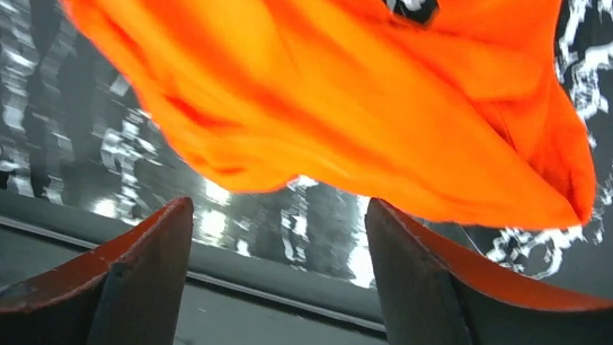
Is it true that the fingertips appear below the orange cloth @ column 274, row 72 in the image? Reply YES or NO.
YES.
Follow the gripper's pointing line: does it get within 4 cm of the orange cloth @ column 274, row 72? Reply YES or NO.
NO
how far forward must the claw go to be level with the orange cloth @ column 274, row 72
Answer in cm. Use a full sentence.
To be level with the orange cloth @ column 274, row 72, the gripper must still advance 14.6 cm.
